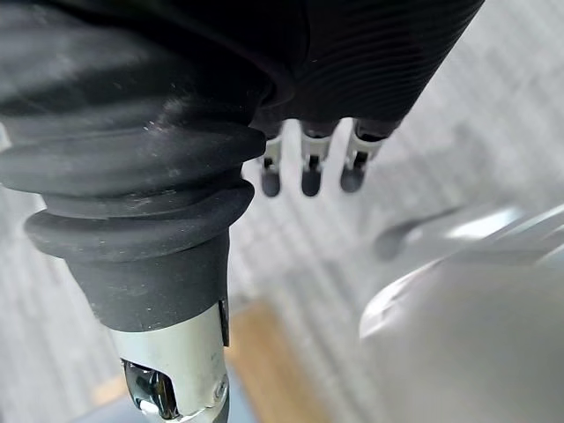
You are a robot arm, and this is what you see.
I'm wondering how far the surface at (311, 138) is from the surface at (391, 99). Reply in plain English.
About 5.0 centimetres.

Find the depth of the surface at (214, 135). Reply in plain English.
It's 5.8 centimetres away.

which one is more distant the surface at (136, 306) or the surface at (311, 138)
Reply in plain English.
Looks like the surface at (311, 138).

